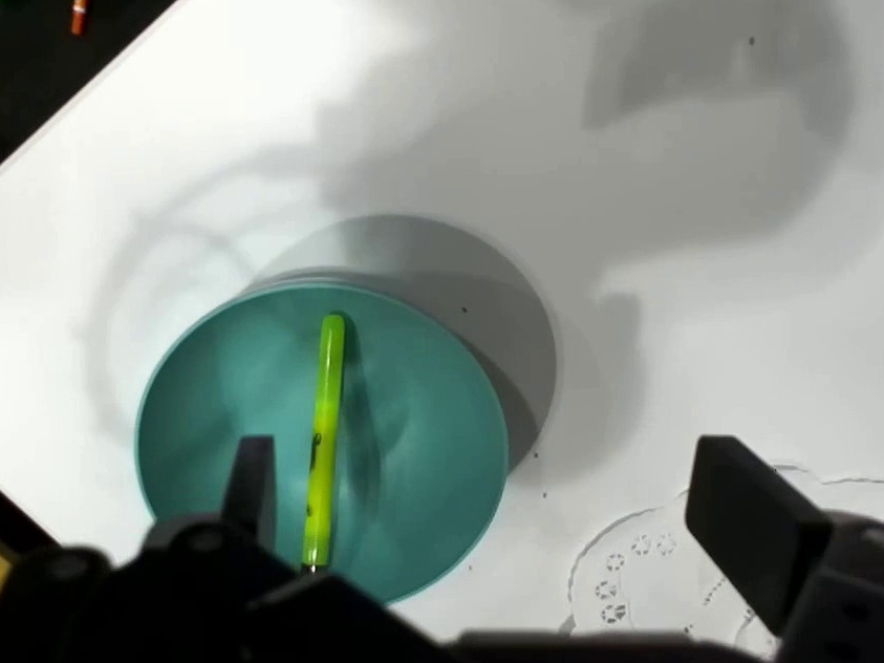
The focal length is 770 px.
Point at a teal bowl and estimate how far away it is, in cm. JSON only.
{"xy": [419, 475], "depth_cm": 41.1}
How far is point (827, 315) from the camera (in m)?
0.402
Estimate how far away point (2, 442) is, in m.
0.415
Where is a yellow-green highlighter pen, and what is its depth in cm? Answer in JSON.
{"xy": [331, 328], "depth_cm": 38.9}
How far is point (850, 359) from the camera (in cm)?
41.2
